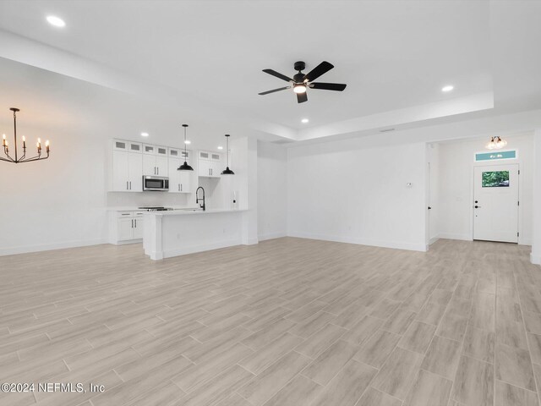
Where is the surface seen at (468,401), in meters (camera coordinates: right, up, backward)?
(1.25, -1.25, -1.63)

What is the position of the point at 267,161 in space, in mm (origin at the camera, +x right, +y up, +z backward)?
(-92, 1304, -8094)

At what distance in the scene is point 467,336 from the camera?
242 centimetres

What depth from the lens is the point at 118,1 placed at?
253 centimetres

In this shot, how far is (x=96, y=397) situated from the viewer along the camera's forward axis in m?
1.65

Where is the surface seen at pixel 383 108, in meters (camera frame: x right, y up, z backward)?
(2.47, 2.06, -5.68)

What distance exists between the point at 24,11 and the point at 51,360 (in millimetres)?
3327

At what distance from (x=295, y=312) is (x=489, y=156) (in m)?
7.83

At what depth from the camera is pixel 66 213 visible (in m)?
6.75

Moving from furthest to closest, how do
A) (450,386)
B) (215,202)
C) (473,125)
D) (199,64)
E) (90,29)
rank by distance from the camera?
1. (215,202)
2. (473,125)
3. (199,64)
4. (90,29)
5. (450,386)

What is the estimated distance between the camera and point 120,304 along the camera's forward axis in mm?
3135

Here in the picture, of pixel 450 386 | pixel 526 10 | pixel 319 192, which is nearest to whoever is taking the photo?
pixel 450 386

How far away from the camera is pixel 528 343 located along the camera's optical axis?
7.51 ft

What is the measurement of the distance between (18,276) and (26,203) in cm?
281

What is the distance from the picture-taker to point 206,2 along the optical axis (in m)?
2.59

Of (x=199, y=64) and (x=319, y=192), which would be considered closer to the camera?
(x=199, y=64)

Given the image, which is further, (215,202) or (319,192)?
(215,202)

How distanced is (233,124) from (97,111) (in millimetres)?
2557

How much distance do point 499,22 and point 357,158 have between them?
4.80m

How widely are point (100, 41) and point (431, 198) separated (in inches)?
310

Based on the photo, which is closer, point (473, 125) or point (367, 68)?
point (367, 68)

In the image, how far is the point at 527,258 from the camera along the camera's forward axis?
5.37 metres

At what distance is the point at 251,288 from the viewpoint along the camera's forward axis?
12.0 ft
